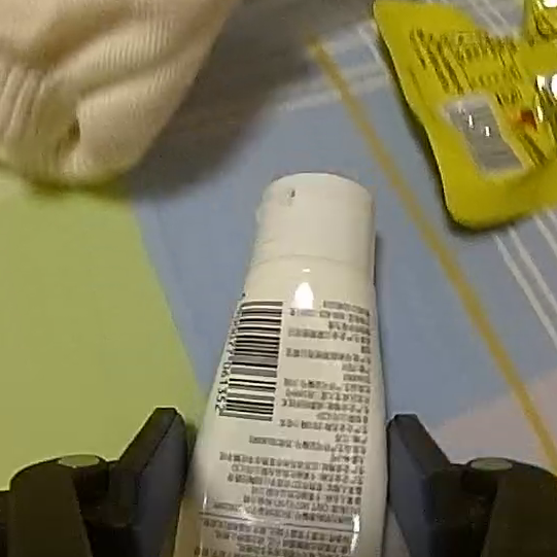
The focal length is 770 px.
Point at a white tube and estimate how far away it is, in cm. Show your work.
Location: (284, 499)
Edges: (209, 399), (383, 422)
Span in pixels = √((383 − 209)² + (422 − 399)²) = 176 px
True span ≈ 3.4 cm
Depth = focal length × true span ÷ span in pixels = 770 × 3.4 ÷ 176 = 14.9 cm
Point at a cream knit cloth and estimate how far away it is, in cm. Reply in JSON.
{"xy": [49, 72], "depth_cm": 16.4}
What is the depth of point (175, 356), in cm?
18.0
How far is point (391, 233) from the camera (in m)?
0.200
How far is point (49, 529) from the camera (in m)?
0.083
